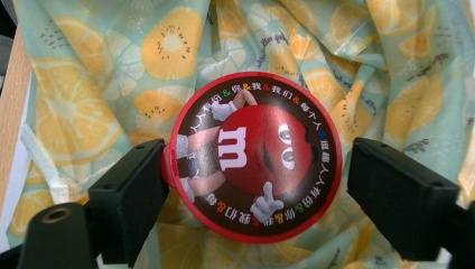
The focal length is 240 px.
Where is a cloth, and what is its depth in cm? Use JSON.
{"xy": [126, 54], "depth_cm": 15.6}
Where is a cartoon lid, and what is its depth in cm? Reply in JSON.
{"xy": [252, 159], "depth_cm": 9.2}
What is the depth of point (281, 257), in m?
0.119
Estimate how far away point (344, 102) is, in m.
0.155
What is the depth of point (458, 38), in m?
0.123
